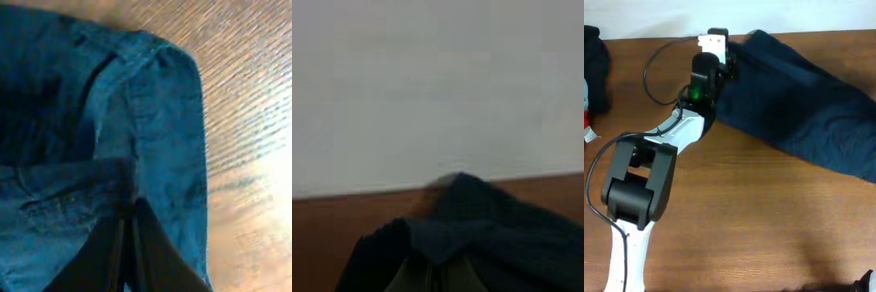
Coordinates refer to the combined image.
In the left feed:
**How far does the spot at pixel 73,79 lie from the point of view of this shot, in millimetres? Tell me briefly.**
About 158 millimetres.

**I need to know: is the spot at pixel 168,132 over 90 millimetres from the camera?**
Yes.

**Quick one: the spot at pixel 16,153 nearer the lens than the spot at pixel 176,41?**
No.

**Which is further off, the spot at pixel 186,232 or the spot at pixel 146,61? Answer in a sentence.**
The spot at pixel 186,232 is further.

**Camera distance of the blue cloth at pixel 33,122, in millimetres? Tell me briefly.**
Estimated at 168 millimetres.

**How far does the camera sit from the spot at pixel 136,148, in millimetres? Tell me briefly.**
Roughly 166 millimetres from the viewpoint.

